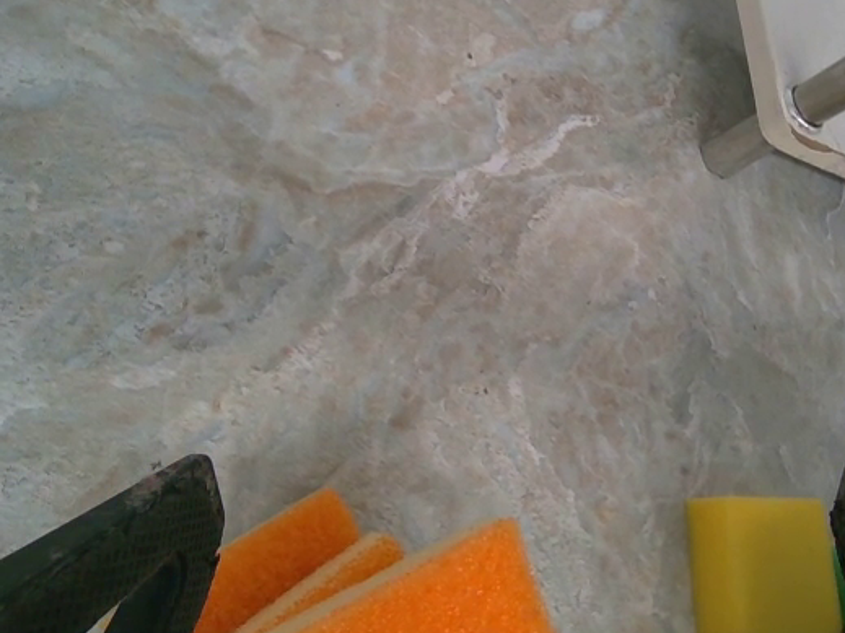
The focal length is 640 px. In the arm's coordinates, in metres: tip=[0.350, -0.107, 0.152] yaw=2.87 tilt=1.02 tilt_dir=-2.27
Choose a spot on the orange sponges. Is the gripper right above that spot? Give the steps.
Orange sponges: pixel (391, 604)
Going straight down, the gripper lands at: (298, 515)
Gap right in the picture ≈ 0.013 m
Gap up in the picture ≈ -0.022 m
Picture right, in the arm's axes = (cos(yaw), sin(yaw)) = (cos(2.87), sin(2.87)) = (-0.963, 0.268)
Picture up, in the arm's axes = (-sin(yaw), cos(yaw)) = (-0.268, -0.963)
Move = gap right × picture right + gap up × picture up = 0.013 × (-0.963, 0.268) + (-0.022) × (-0.268, -0.963) = (-0.007, 0.025) m
New position = tip + move = (0.350, -0.107) + (-0.007, 0.025) = (0.343, -0.082) m
Length of the move = √((-0.007)² + 0.025²) = 0.026 m
Lined up (within 0.02 m)? 0.026 ≥ 0.02, so no
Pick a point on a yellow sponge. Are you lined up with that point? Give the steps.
Yellow sponge: pixel (762, 573)
Going straight down, the gripper lands at: (298, 515)
Gap right in the picture ≈ 0.200 m
Gap up in the picture ≈ -0.022 m
Picture right, in the arm's axes = (cos(yaw), sin(yaw)) = (cos(2.87), sin(2.87)) = (-0.963, 0.268)
Picture up, in the arm's axes = (-sin(yaw), cos(yaw)) = (-0.268, -0.963)
Move = gap right × picture right + gap up × picture up = 0.200 × (-0.963, 0.268) + (-0.022) × (-0.268, -0.963) = (-0.187, 0.075) m
New position = tip + move = (0.350, -0.107) + (-0.187, 0.075) = (0.163, -0.032) m
Length of the move = √((-0.187)² + 0.075²) = 0.201 m
Lined up (within 0.02 m)? 0.201 ≥ 0.02, so no
